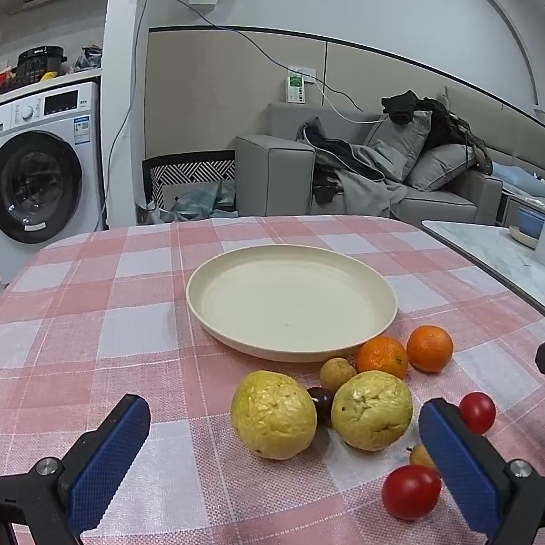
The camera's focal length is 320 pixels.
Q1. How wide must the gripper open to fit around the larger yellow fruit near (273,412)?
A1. roughly 0.046 metres

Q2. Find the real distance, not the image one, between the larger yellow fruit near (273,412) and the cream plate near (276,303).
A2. roughly 0.169 metres

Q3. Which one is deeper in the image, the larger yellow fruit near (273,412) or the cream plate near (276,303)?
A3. the cream plate

